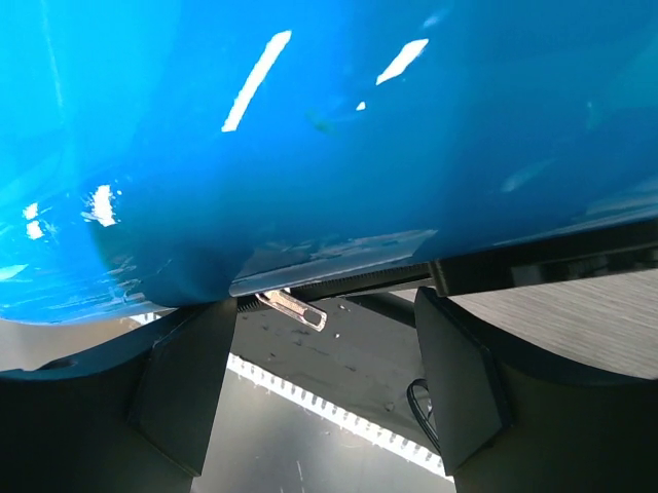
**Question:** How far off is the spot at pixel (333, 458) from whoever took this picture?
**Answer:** 15.0 inches

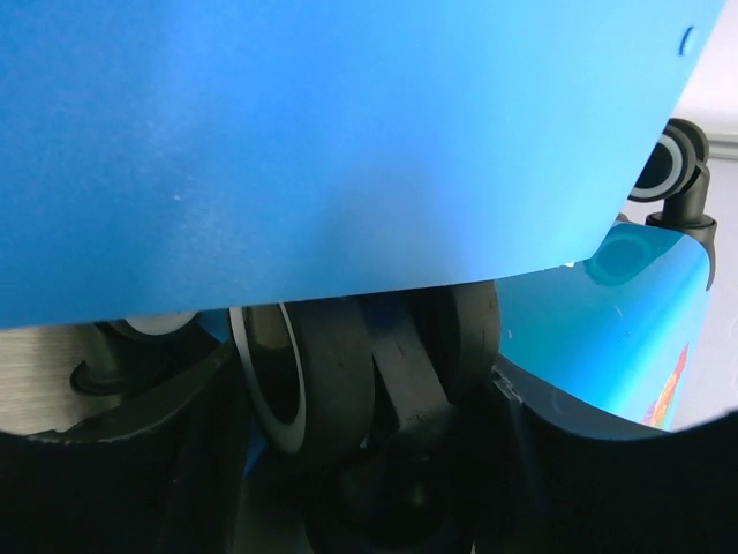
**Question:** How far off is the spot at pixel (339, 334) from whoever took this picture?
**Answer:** 3.6 inches

